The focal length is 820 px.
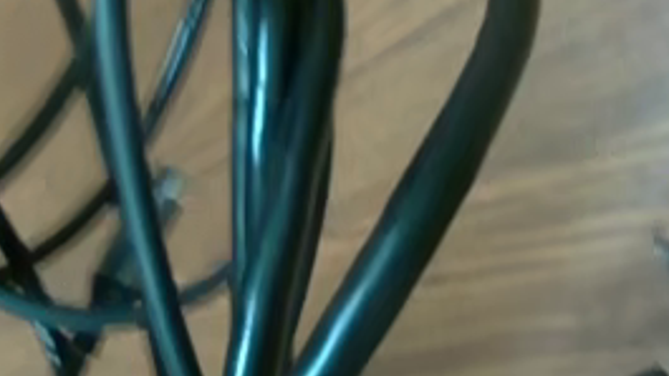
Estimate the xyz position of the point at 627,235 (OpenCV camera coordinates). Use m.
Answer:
(0.120, 0.020, 0.356)

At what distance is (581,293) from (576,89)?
0.299 feet

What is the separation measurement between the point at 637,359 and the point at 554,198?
77 mm

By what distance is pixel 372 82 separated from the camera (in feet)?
1.498

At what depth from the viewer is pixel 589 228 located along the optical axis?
366 millimetres

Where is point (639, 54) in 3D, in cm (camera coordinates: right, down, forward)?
(12.9, -5.7, 36.6)

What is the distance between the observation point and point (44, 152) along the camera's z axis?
26.30 inches

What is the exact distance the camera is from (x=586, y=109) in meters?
0.377

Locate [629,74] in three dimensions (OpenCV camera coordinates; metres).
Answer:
(0.125, -0.049, 0.368)

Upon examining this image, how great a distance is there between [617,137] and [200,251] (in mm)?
265

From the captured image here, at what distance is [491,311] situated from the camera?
38.8 cm

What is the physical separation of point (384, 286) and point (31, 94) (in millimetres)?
694

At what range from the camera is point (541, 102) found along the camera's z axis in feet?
1.286

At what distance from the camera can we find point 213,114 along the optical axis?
53.7 centimetres

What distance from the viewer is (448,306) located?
1.320 ft

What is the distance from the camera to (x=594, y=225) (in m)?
0.365
